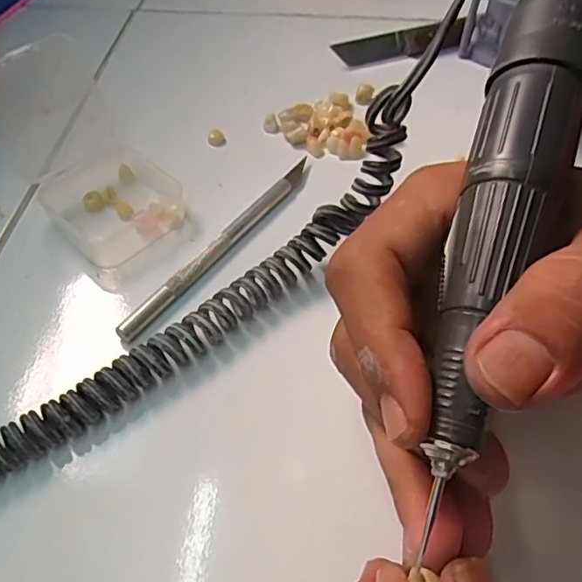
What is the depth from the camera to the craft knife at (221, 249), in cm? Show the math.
Edges: (120, 338), (306, 164)
Physical size parallel to the image plane ≈ 11.9 cm
Apparent size = √((306 - 120)² + (338 - 164)²) = 255 px
Focal length ≈ 560 px
Distance = focal length · physical size / apparent size = 560 · 11.9 / 255 = 26.1 cm
